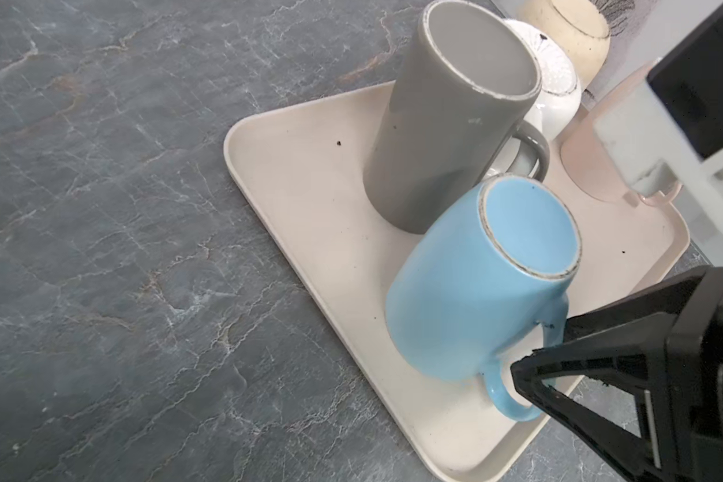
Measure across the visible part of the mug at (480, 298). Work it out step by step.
True span ≈ 11.2 cm
Endpoints: (455, 380), (518, 177)
Span in the image = √((518 − 455)² + (380 − 177)²) = 213 px
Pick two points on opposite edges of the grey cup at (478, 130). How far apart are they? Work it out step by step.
True span ≈ 10.5 cm
Endpoints: (390, 99), (548, 156)
Span in the image = √((548 − 390)² + (156 − 99)²) = 168 px
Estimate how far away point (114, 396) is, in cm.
18.5
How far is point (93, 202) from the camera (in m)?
0.218
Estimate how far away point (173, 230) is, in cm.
22.7
